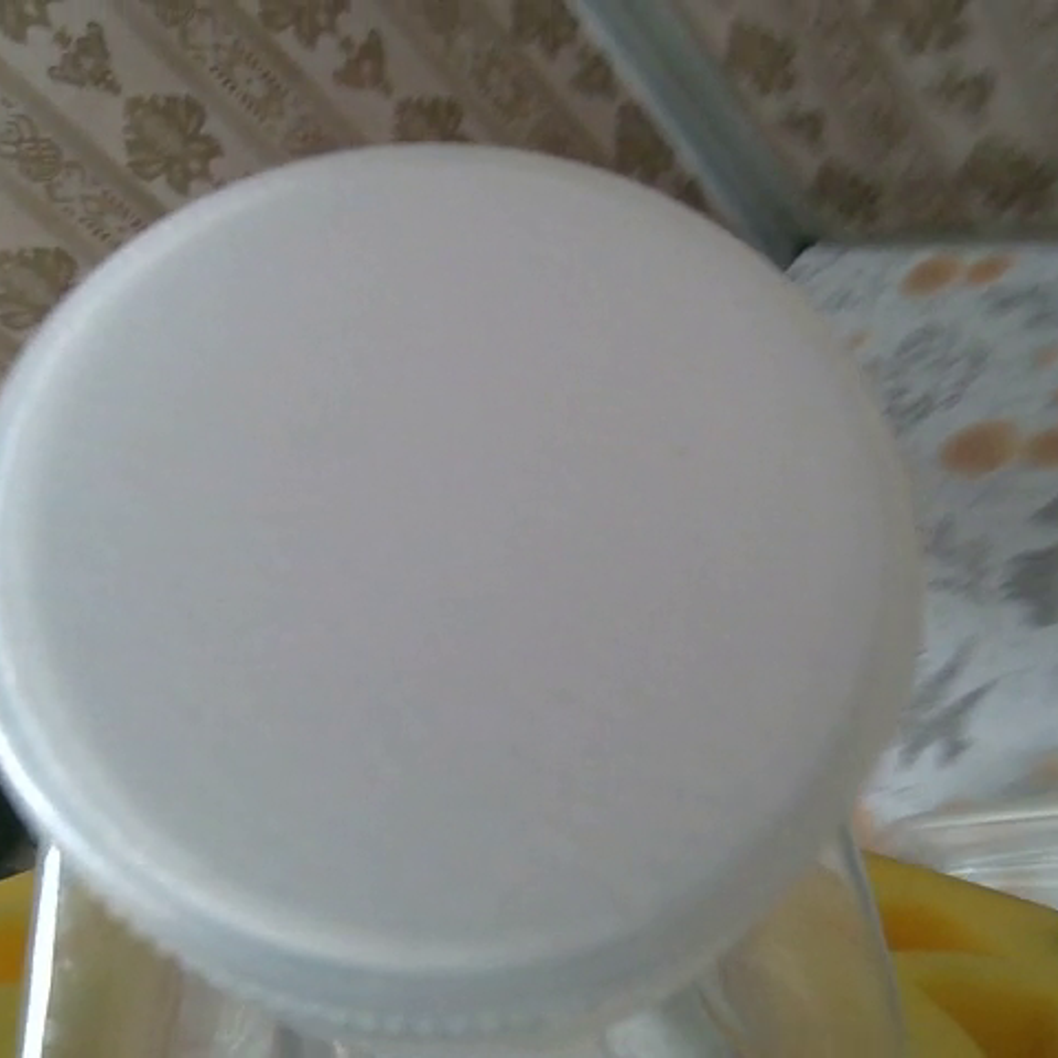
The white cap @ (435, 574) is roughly 6.1 cm across.
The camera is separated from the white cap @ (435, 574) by 5.4 cm.
